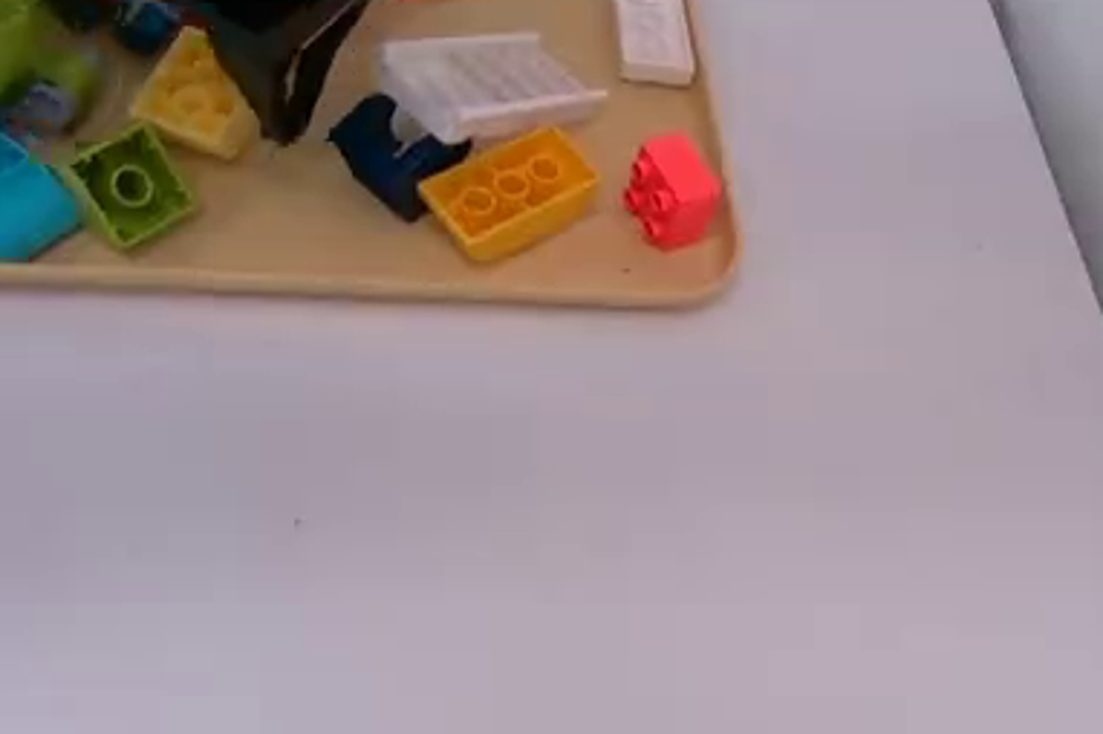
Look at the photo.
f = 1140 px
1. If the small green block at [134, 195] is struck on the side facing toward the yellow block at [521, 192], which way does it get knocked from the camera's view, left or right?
left
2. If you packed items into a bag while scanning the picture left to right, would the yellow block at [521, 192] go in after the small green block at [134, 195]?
yes
